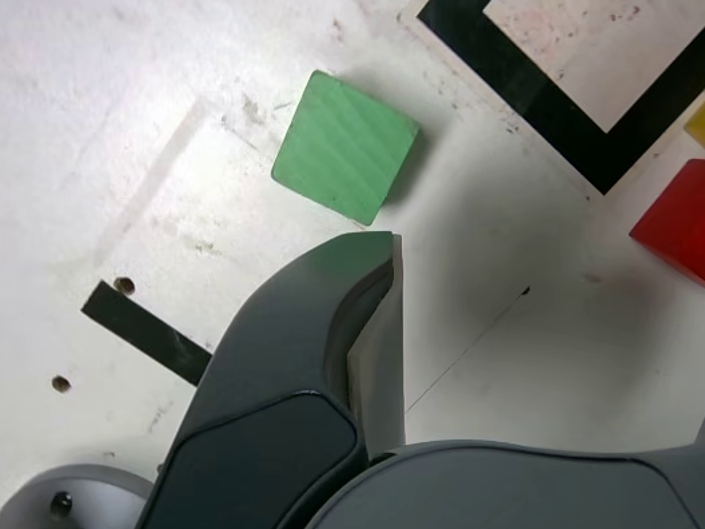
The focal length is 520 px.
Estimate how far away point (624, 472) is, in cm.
5.8
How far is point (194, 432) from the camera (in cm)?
7.2
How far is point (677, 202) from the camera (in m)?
0.206
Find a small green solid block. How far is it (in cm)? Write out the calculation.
Location: (347, 142)
Endpoints: (292, 123), (396, 175)
Size in pixels = √((396 - 292)² + (175 - 123)²) = 116 px
True size ≈ 3.9 cm
Distance from the camera = focal length · true size / size in pixels = 520 · 3.9 / 116 = 17.5 cm
